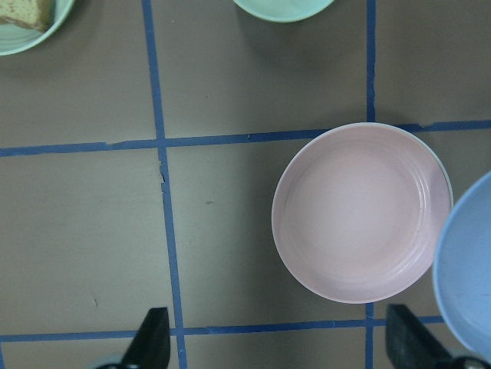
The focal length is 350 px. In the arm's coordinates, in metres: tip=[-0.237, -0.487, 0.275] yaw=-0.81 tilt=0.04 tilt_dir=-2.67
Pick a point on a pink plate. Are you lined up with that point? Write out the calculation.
Pink plate: pixel (362, 203)
Going straight down, the gripper lands at: (260, 200)
Gap right in the image ≈ 0.121 m
Gap up in the image ≈ -0.003 m
Image right, in the arm's axes = (cos(yaw), sin(yaw)) = (cos(-0.81), sin(-0.81)) = (0.689, -0.724)
Image up, in the arm's axes = (-sin(yaw), cos(yaw)) = (0.724, 0.689)
Move = gap right · image right + gap up · image up = 0.121 · (0.689, -0.724) + (-0.003) · (0.724, 0.689) = (0.081, -0.090) m
Goal = tip + move = (-0.237, -0.487) + (0.081, -0.090) = (-0.156, -0.577) m
Length of the move = √(0.081² + (-0.090)²) = 0.121 m
Lined up (within 0.02 m)? 0.121 ≥ 0.02, so no
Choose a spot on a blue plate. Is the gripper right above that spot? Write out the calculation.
Blue plate: pixel (462, 257)
Going straight down, the gripper lands at: (260, 200)
Gap right in the image ≈ 0.213 m
Gap up in the image ≈ -0.052 m
Image right, in the arm's axes = (cos(yaw), sin(yaw)) = (cos(-0.81), sin(-0.81)) = (0.689, -0.724)
Image up, in the arm's axes = (-sin(yaw), cos(yaw)) = (0.724, 0.689)
Move = gap right · image right + gap up · image up = 0.213 · (0.689, -0.724) + (-0.052) · (0.724, 0.689) = (0.109, -0.190) m
Goal = tip + move = (-0.237, -0.487) + (0.109, -0.190) = (-0.128, -0.677) m
Length of the move = √(0.109² + (-0.190)²) = 0.219 m
Lined up (within 0.02 m)? 0.219 ≥ 0.02, so no
